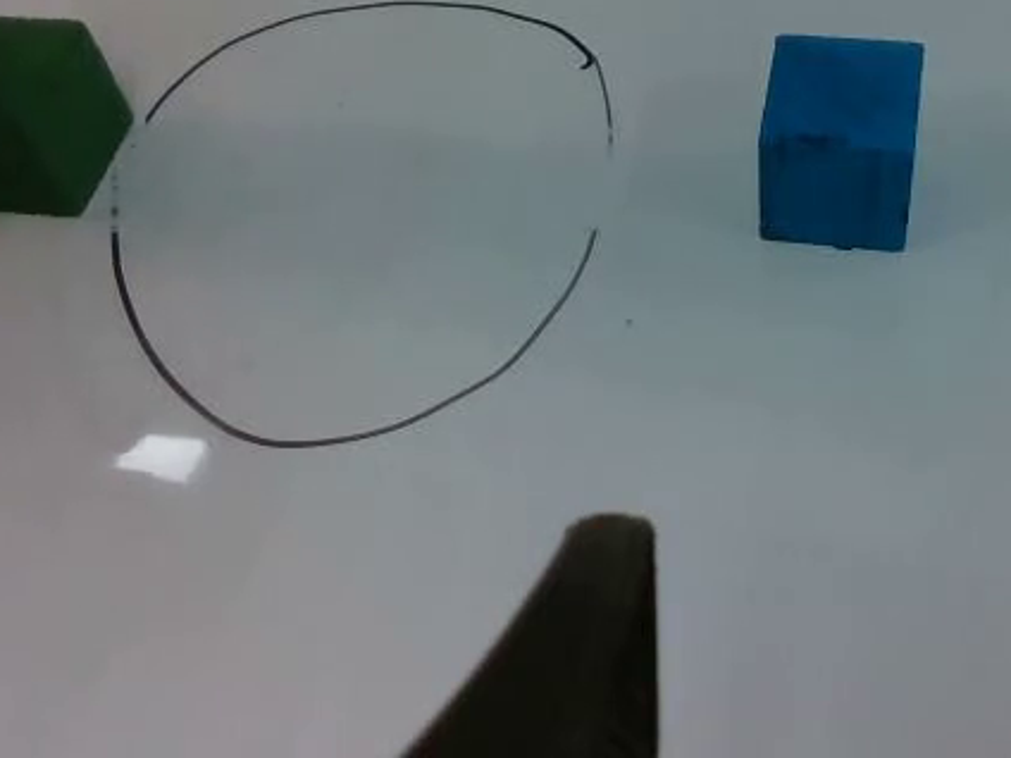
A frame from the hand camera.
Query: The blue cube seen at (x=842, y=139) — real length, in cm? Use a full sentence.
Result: The span of the blue cube seen at (x=842, y=139) along its longest direction is 6.8 cm.
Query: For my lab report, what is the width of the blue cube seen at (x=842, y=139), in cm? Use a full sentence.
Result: A gripper closing on the blue cube seen at (x=842, y=139) needs an opening of about 4.7 cm.
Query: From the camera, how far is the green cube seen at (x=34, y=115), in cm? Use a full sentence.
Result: From the lens, the green cube seen at (x=34, y=115) is about 48.7 cm away.
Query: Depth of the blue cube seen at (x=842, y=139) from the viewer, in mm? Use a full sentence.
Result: In camera coordinates, the blue cube seen at (x=842, y=139) has a depth of 442 mm.
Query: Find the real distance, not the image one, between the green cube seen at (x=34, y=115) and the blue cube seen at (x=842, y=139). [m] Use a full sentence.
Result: A string stretched from the green cube seen at (x=34, y=115) to the blue cube seen at (x=842, y=139) would measure 0.269 m.
